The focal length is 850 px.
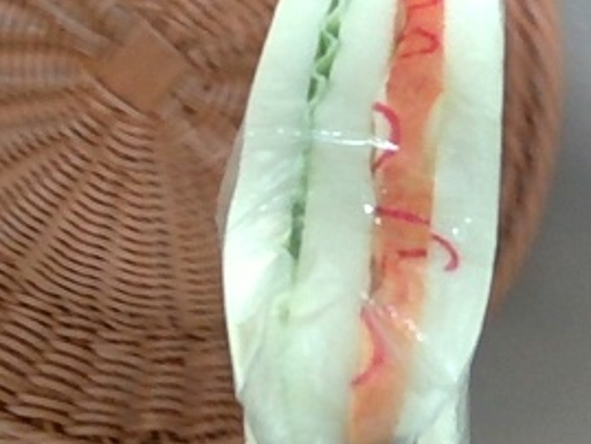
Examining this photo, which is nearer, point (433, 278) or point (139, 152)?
point (433, 278)

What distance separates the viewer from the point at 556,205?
32.0 centimetres

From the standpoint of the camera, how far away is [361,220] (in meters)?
0.15

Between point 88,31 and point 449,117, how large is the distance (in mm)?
207

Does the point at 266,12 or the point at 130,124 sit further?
the point at 130,124

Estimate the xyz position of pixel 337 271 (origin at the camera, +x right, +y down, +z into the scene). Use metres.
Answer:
(0.007, 0.008, 0.146)

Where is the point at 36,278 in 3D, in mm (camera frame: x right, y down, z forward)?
(-103, 22, 362)

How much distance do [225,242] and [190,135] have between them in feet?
0.59

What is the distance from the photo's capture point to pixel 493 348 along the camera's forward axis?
0.34 meters

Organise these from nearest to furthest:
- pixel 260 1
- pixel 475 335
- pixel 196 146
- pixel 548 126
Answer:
pixel 475 335, pixel 548 126, pixel 260 1, pixel 196 146

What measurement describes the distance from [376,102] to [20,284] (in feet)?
0.80

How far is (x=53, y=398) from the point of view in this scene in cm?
34.5

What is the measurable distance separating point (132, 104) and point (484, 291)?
21.7 centimetres

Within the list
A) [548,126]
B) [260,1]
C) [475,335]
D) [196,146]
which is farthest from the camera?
[196,146]

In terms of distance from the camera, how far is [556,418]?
34.8cm

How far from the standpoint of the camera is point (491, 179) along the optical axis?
15.3 centimetres

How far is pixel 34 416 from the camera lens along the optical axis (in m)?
0.34

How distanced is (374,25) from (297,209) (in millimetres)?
46

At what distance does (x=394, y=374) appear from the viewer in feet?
0.45

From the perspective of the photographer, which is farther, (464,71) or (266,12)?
(266,12)

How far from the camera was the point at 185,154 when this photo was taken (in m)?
0.33

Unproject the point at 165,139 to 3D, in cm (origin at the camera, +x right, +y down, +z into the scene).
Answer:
(-4.9, -3.2, 33.4)
